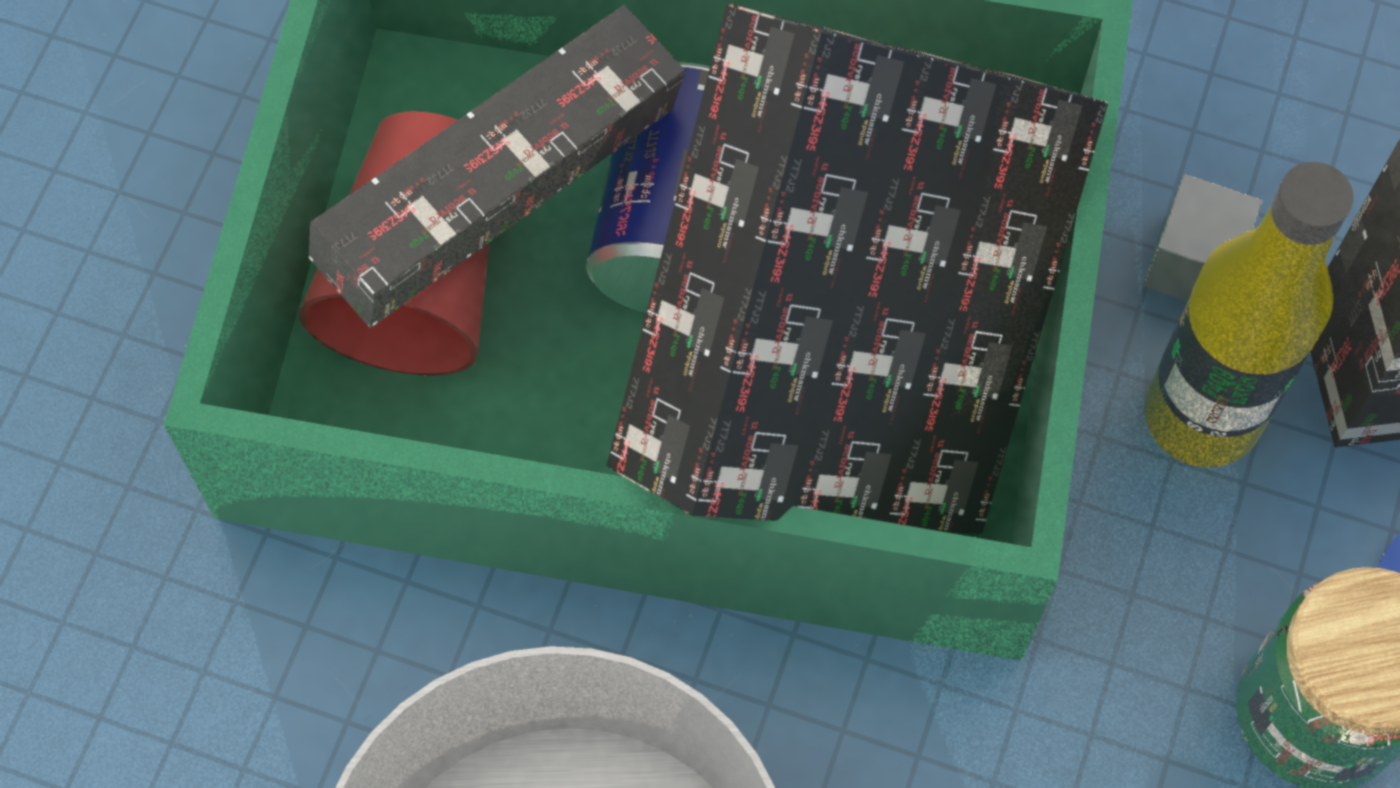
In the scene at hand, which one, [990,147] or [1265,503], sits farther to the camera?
[1265,503]

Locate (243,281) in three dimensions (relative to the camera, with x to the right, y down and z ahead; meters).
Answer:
(-0.211, -0.052, 1.078)

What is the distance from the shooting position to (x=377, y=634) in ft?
3.684

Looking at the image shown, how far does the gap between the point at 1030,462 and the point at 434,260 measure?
0.970 feet

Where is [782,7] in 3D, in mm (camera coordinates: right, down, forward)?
(41, -193, 1163)

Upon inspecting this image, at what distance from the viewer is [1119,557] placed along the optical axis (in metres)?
1.140

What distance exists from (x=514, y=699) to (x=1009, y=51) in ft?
1.330

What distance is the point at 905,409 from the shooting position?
3.431 feet

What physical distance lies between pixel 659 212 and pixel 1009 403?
0.193 meters

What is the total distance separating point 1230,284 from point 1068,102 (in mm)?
110

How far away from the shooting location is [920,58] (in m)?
0.987

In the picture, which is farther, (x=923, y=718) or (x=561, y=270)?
(x=561, y=270)

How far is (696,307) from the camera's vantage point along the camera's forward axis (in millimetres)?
996

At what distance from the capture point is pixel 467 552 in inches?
44.18

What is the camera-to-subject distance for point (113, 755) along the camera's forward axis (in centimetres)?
109.9

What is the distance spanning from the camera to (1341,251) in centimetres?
111.8

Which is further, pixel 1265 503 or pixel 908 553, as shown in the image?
pixel 1265 503
